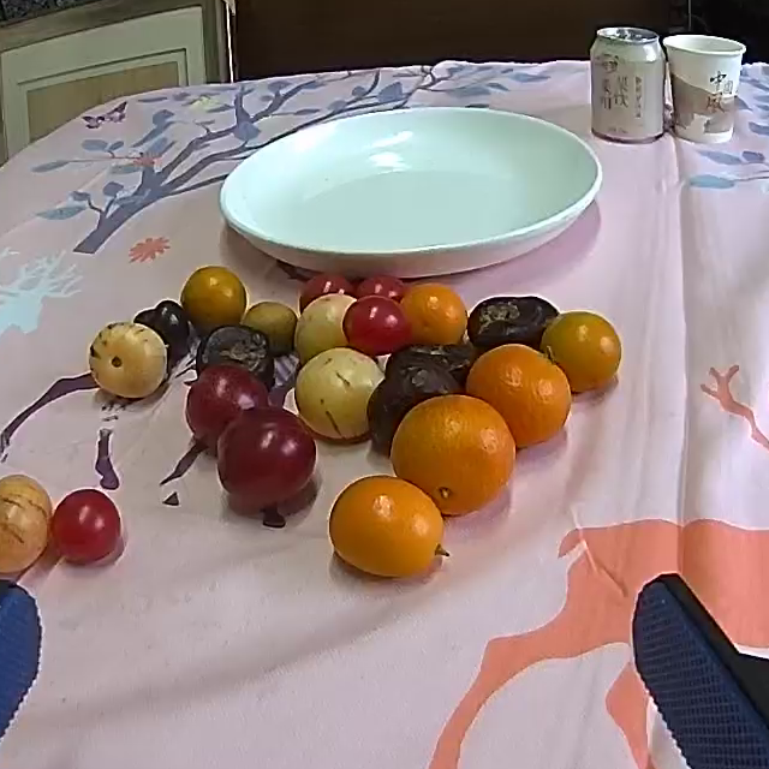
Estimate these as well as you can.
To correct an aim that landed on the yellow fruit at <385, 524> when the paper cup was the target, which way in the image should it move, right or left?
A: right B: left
A
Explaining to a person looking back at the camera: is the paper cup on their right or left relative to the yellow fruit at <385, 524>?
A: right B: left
B
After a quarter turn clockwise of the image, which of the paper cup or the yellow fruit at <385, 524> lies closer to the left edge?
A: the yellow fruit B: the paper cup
A
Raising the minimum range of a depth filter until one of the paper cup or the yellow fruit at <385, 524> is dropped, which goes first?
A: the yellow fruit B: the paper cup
A
